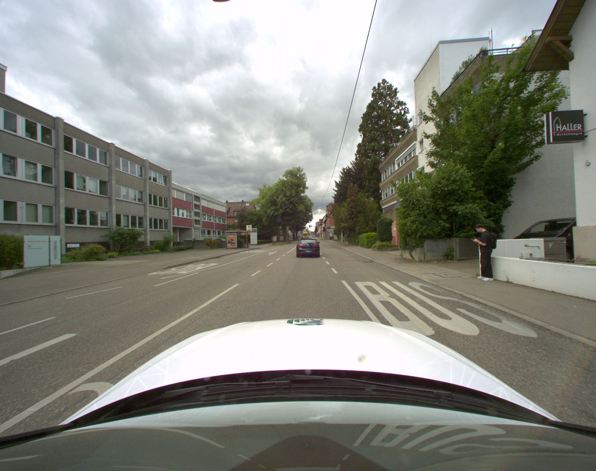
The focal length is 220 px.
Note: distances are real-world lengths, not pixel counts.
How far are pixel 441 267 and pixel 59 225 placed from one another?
28217 millimetres

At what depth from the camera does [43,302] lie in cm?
631

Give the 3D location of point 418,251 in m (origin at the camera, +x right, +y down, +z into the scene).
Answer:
(6.11, 0.92, 11.75)

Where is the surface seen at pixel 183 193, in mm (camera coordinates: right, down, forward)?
(-20976, -7058, 39444)

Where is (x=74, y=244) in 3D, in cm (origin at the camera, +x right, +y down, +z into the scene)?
(-2077, 94, 2038)

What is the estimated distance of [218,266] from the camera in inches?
507

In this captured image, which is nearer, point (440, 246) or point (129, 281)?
point (129, 281)

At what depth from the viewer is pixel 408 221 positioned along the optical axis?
11619 millimetres

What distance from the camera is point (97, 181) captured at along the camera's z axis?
23812 mm

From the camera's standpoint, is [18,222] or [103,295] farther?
[18,222]

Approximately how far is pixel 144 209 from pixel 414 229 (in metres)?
31.5

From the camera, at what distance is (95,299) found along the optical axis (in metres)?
6.29

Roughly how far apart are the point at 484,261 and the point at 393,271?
316 cm

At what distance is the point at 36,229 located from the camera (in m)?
17.6

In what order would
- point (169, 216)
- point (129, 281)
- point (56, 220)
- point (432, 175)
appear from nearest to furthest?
point (129, 281) → point (432, 175) → point (56, 220) → point (169, 216)

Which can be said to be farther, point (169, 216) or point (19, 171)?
point (169, 216)

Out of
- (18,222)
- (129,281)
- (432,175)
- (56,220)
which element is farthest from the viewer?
(56,220)

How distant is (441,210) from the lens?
1077cm

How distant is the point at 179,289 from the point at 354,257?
11896 millimetres

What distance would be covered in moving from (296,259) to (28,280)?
40.4ft

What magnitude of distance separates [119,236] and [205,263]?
14.1 metres

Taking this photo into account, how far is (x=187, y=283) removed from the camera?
7950 millimetres

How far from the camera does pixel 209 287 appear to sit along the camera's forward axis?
7.06m
